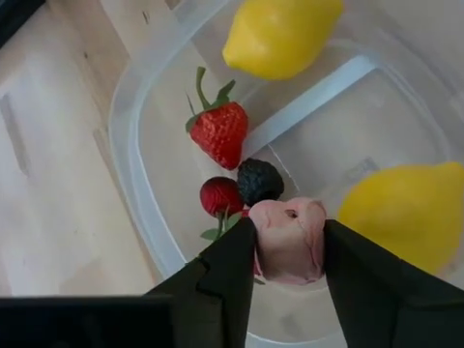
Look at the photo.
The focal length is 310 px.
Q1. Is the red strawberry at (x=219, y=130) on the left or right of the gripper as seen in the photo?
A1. left

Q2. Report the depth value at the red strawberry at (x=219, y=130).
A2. 161 mm

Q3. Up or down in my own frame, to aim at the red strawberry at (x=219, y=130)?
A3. up

